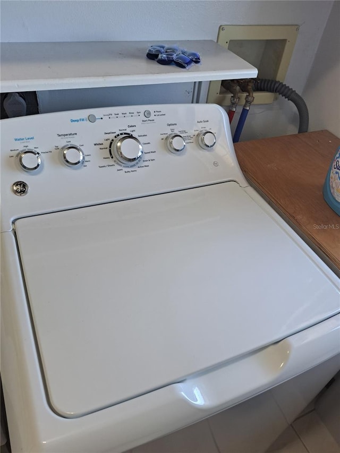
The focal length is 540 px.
<question>Please report the distance between the lens and the spot at pixel <239, 366>. Measure in cm. Answer in a sentence.</question>
<answer>The spot at pixel <239, 366> lies at roughly 111 centimeters from the camera.</answer>
<question>Guess how far the blue water supply hose at <240, 125> is from the lens. Measure in cm. Answer in a sentence.</question>
<answer>From where the picture was taken, the blue water supply hose at <240, 125> is about 171 centimeters away.</answer>
<question>please estimate depth for the recessed wall access panel at <258, 54>
Measure in cm. Answer in a sentence.</question>
<answer>From the viewpoint of this photo, the recessed wall access panel at <258, 54> is 173 centimeters away.</answer>
<question>At what distance from the camera does the gray corrugated drain hose at <288, 96> appear in cm? Answer in a sentence.</question>
<answer>The distance between the lens and the gray corrugated drain hose at <288, 96> is 173 centimeters.</answer>
